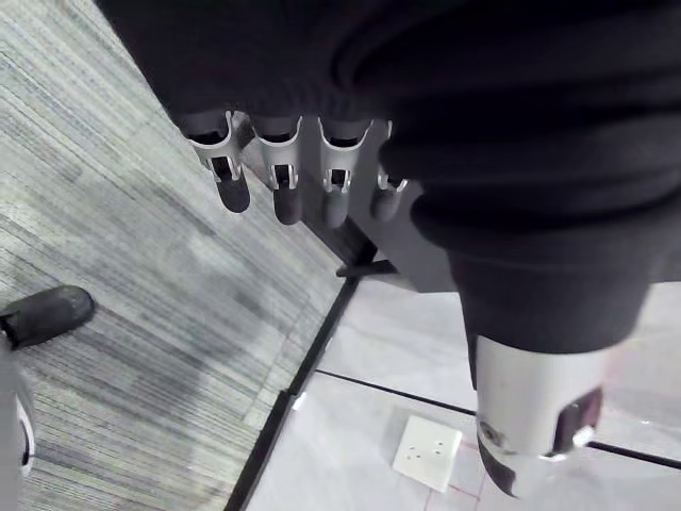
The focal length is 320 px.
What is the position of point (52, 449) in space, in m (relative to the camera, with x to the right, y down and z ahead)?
(-0.459, 0.287, 0.491)

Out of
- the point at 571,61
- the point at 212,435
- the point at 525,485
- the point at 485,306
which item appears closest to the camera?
the point at 571,61

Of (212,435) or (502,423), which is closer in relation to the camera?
(502,423)

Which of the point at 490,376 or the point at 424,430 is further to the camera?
the point at 424,430

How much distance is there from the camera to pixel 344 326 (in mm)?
792

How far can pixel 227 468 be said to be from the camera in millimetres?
661

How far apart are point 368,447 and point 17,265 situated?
617mm

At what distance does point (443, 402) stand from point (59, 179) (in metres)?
0.712

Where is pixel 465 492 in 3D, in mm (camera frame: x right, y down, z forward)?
(148, 287, 405)

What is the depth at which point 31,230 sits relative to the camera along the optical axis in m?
0.494

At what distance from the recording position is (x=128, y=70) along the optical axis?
59.2 centimetres

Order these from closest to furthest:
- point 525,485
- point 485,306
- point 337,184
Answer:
1. point 485,306
2. point 525,485
3. point 337,184

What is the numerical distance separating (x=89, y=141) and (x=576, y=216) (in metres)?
0.723

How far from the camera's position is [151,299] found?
0.593 m

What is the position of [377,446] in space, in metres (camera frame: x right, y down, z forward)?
(0.047, 0.296, 0.525)

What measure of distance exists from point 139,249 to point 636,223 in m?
0.686

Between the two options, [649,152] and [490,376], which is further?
[490,376]

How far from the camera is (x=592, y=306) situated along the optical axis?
54 mm

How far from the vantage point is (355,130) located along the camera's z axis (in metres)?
0.116

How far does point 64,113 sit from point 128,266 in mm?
270

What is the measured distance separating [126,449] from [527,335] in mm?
711

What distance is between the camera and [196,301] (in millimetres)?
644

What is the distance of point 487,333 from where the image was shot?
2.86 inches
